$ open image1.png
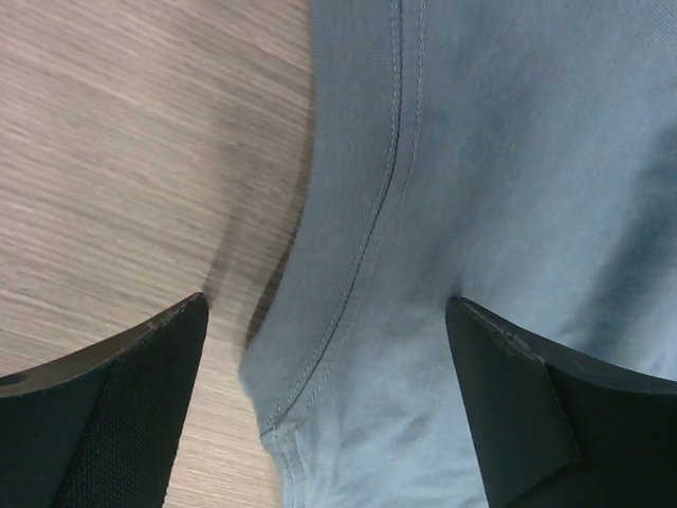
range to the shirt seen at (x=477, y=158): 0.132 m
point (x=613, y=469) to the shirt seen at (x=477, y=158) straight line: 0.093 m
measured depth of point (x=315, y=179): 0.133 m
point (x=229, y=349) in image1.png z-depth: 0.161 m
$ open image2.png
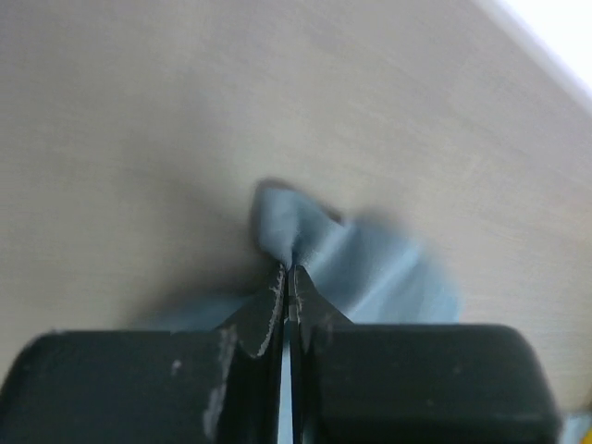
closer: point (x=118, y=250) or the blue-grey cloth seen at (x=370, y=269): point (x=118, y=250)
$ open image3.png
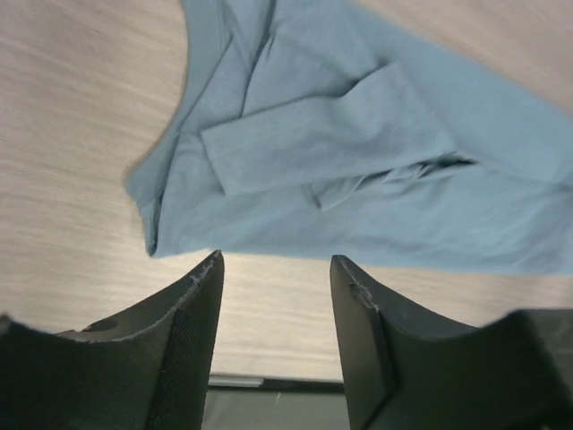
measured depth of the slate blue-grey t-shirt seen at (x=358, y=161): 0.339 m
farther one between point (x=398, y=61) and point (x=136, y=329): point (x=398, y=61)
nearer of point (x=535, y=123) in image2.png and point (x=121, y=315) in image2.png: point (x=121, y=315) in image2.png
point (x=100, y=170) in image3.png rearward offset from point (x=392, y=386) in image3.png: 0.193 m
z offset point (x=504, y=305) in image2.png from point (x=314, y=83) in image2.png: 0.120 m
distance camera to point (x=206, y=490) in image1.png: 0.199 m
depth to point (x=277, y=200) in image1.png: 0.135 m
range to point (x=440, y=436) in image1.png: 0.188 m
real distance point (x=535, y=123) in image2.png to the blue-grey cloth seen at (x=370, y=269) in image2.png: 0.140 m
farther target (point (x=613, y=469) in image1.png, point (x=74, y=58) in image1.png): point (x=74, y=58) in image1.png
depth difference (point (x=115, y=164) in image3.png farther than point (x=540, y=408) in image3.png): 0.230 m
